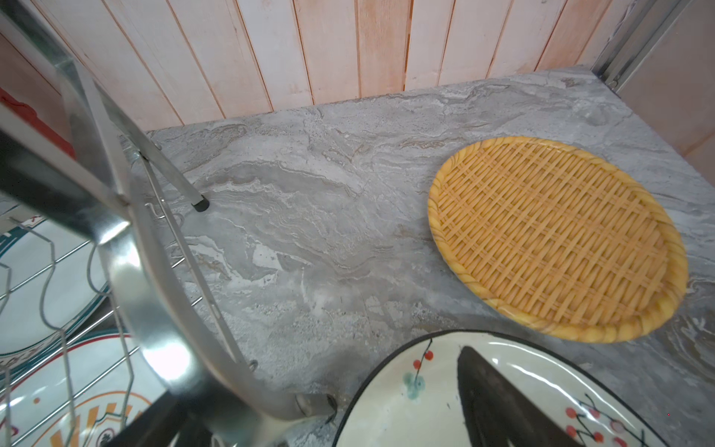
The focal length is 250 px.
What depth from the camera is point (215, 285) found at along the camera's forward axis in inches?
9.13

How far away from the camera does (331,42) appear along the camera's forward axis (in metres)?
0.320

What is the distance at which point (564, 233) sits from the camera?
0.210 m

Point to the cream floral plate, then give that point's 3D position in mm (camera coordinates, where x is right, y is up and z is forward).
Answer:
(425, 386), at (57, -104, 165)

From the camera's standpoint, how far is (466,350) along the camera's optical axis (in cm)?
9.0

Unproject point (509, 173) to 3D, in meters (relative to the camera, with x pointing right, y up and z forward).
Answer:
(0.165, 0.042, 0.242)

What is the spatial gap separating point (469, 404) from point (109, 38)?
1.563 ft

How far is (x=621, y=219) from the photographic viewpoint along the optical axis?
0.667ft

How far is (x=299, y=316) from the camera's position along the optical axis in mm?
210

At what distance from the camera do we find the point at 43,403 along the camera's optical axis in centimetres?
18.9

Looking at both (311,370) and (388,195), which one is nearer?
(311,370)

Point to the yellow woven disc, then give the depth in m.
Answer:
(553,240), 0.208 m

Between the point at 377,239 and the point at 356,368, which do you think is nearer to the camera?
the point at 356,368

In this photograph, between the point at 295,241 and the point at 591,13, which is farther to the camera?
the point at 591,13

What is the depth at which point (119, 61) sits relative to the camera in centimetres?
32.5

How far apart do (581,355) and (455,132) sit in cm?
22.4

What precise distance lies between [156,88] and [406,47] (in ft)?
1.140

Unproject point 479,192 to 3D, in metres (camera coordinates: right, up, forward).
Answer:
(0.131, 0.024, 0.235)

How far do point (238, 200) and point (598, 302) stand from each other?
323mm
